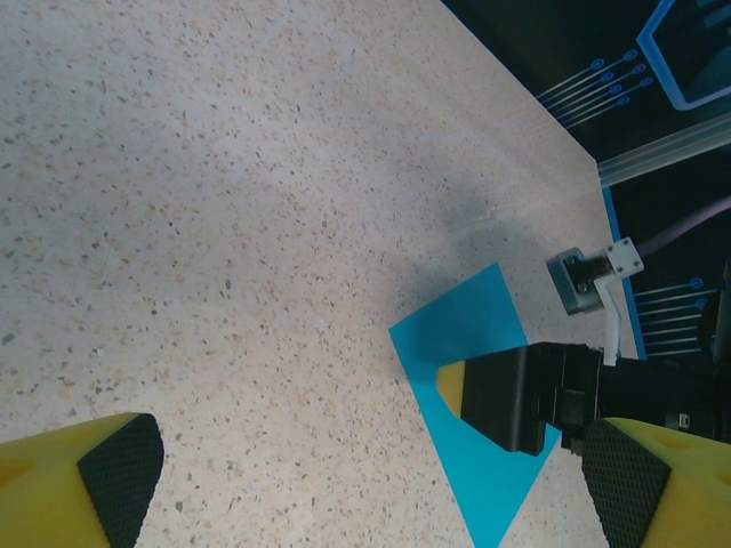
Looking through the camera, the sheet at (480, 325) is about forty centimetres away.
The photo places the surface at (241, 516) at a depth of twenty-one centimetres.
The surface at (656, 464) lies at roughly seven centimetres from the camera.
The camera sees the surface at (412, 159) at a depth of thirty-nine centimetres.
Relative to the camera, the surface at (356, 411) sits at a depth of twenty-seven centimetres.
